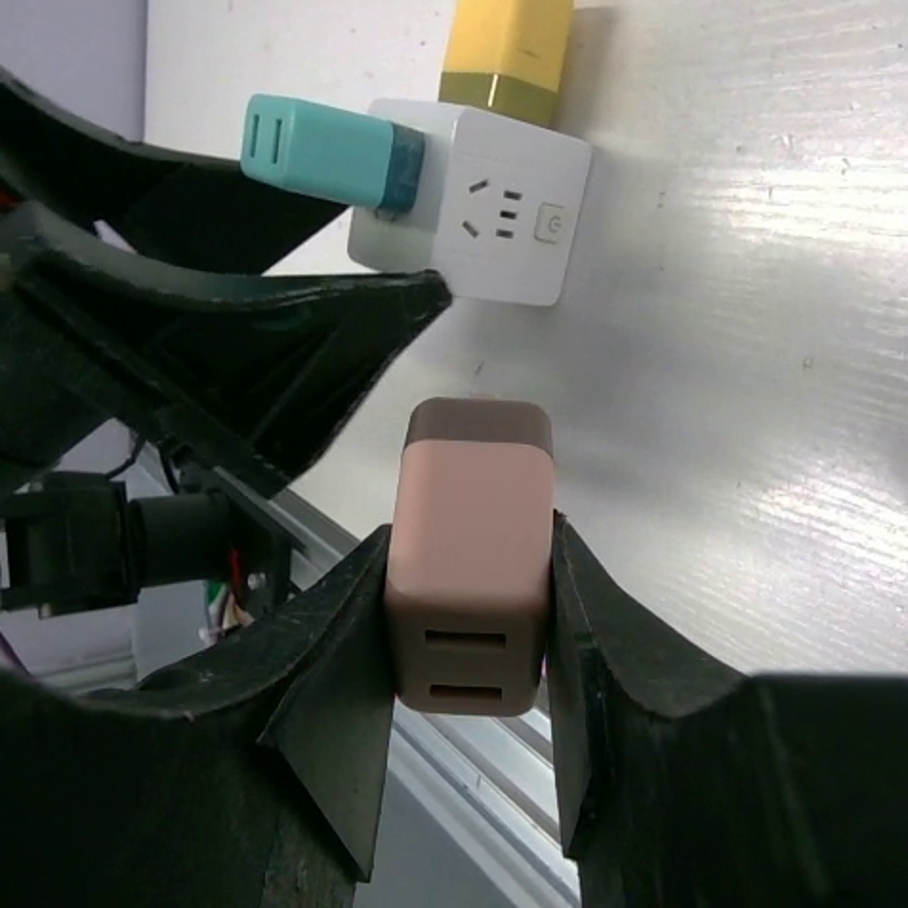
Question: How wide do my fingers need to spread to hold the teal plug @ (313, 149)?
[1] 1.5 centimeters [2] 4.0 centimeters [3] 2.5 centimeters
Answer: [3] 2.5 centimeters

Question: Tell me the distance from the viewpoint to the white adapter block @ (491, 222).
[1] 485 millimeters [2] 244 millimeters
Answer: [2] 244 millimeters

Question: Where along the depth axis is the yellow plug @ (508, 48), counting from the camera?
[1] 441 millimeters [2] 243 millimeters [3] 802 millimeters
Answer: [2] 243 millimeters

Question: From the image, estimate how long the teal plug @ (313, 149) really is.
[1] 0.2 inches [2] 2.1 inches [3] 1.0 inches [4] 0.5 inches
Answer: [2] 2.1 inches

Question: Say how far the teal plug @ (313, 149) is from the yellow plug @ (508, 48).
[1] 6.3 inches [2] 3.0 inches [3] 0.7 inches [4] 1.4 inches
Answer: [2] 3.0 inches

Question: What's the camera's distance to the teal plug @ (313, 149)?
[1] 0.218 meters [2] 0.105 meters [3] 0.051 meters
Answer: [1] 0.218 meters

